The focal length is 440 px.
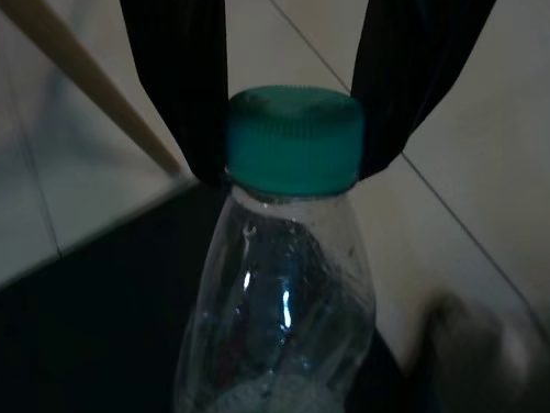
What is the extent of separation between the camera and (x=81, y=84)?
0.486 metres

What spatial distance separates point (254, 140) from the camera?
0.086 meters

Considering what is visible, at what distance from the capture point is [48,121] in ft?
2.619

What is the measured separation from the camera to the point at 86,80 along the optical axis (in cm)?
48.5

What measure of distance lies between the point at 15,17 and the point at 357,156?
1.493ft

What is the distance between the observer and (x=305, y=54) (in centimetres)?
79.4

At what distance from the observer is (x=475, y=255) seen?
59.5 centimetres

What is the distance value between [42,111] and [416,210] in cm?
69.5

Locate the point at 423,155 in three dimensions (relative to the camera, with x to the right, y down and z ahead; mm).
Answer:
(221, -75, 673)

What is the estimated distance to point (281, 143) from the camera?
8.5cm

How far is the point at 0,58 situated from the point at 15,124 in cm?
19.6

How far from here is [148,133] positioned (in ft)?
1.952

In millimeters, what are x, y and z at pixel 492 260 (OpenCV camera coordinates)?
(288, 73, 590)

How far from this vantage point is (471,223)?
2.027 feet

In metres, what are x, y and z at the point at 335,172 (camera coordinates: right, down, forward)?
(0.012, -0.006, 0.088)
